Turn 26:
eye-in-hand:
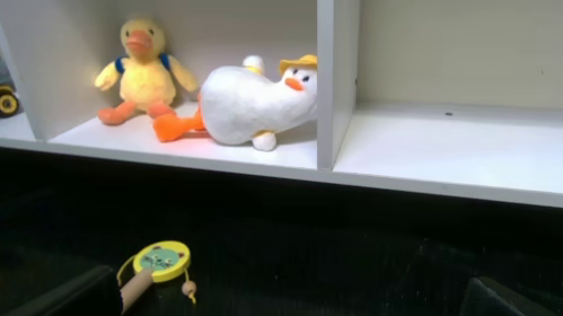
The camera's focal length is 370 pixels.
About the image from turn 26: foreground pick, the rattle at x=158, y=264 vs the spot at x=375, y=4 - the rattle at x=158, y=264
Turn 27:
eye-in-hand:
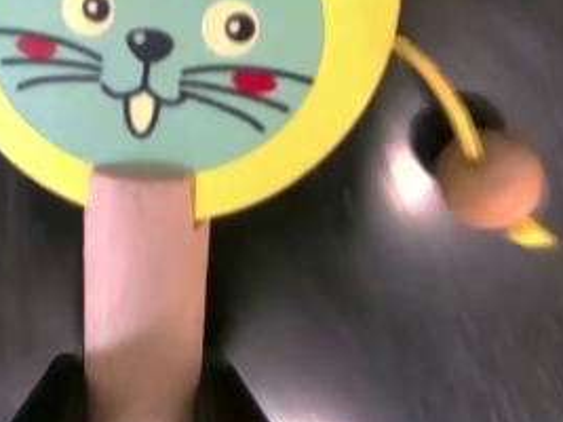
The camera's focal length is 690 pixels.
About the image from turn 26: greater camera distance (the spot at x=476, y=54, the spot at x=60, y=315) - the spot at x=476, y=54
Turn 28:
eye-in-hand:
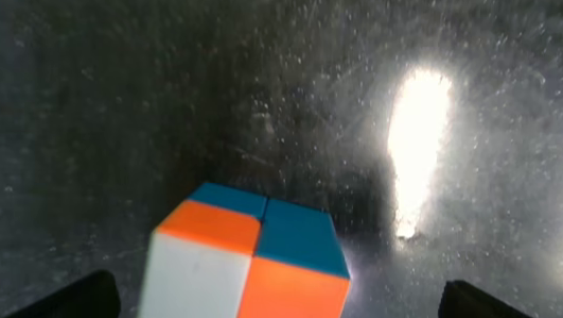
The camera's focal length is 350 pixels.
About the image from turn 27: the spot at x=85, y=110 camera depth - 7 cm
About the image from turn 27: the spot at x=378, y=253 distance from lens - 10 cm
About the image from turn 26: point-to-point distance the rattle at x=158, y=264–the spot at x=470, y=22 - 42 cm
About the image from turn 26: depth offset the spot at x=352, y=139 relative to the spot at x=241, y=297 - 6 cm
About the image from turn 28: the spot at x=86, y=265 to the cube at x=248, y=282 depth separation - 6 cm
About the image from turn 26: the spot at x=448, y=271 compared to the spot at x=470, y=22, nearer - the spot at x=448, y=271
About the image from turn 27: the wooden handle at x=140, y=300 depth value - 7 cm
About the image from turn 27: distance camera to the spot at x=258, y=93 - 7 cm
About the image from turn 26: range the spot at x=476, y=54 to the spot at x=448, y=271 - 26 cm
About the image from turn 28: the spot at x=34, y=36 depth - 13 cm
